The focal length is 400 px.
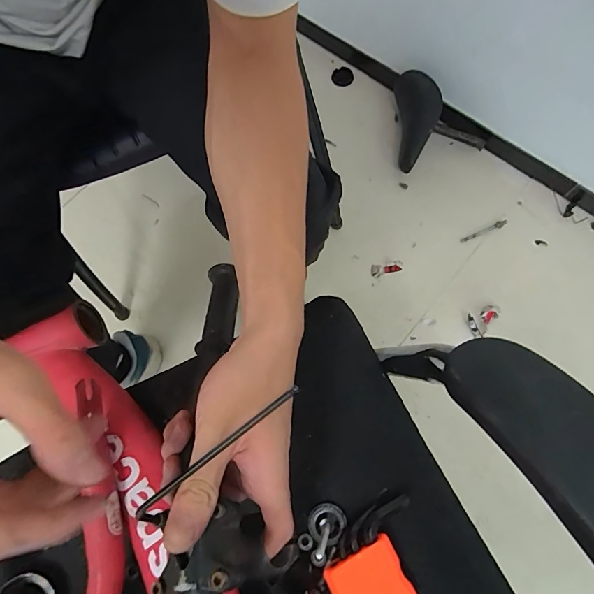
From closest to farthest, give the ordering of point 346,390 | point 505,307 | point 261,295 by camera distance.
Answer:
point 261,295, point 346,390, point 505,307

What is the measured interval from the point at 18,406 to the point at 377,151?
0.925m

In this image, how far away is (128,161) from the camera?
529 millimetres

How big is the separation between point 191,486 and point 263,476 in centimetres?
4.0

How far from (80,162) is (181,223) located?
406mm

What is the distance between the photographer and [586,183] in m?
0.849

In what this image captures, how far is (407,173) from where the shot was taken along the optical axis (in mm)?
903

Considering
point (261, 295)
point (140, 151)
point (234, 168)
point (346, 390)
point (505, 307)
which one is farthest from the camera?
point (505, 307)

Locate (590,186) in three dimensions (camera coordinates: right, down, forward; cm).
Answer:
(63.3, -23.7, 85.6)

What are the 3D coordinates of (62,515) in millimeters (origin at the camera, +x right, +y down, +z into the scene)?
(-97, 90, 164)

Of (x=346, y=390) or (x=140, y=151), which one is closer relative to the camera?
(x=346, y=390)

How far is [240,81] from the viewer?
11.05 inches

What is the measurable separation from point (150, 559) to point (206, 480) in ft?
0.404

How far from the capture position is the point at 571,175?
0.842 meters

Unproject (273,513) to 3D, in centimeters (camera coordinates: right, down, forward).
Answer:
(-1.4, 12.8, 23.4)

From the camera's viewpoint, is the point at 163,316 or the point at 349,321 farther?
the point at 163,316

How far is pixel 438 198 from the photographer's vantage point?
0.916 metres

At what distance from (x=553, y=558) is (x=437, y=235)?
65.4cm

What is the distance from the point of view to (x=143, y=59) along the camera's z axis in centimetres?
43.2

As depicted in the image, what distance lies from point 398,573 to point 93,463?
0.796 ft

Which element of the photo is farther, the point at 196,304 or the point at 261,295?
the point at 196,304

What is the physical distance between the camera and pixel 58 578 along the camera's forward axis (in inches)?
12.35

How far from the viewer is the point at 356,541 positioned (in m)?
0.300
